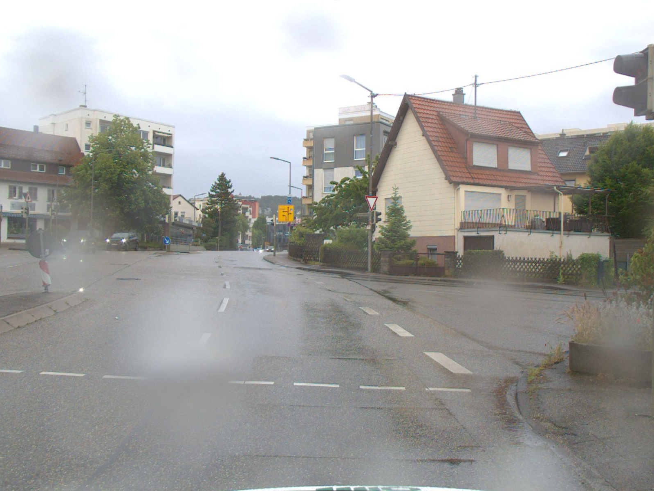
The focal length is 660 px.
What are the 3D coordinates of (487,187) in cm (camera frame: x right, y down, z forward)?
(812, -282, 3341)

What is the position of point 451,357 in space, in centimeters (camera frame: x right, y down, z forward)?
(170, 145, 898)

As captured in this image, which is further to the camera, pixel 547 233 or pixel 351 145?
pixel 351 145

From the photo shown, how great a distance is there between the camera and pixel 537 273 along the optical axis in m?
26.4

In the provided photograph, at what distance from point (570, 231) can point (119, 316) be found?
82.6ft

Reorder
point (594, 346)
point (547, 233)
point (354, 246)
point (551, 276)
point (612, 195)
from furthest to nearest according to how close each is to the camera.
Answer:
point (612, 195)
point (354, 246)
point (547, 233)
point (551, 276)
point (594, 346)

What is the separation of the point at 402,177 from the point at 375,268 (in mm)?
7102

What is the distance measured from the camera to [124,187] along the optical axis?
7089 centimetres

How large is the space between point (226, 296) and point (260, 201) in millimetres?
45868

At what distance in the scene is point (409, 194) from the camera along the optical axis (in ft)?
119

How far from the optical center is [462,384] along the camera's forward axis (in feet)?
23.7

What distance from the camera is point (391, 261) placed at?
31106mm

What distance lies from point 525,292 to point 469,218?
41.0ft

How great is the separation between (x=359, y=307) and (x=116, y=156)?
61.9 meters

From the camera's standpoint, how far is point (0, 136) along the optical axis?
249 ft

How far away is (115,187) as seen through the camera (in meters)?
72.8

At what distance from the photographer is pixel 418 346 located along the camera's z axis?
9.87 m

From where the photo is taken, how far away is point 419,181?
116 ft

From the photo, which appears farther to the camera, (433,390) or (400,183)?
(400,183)

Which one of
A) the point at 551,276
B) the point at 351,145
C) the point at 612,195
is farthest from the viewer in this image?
the point at 351,145

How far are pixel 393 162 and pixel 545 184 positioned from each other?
8.43 metres

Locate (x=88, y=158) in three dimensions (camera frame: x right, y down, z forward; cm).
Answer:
(-2587, -895, 7176)
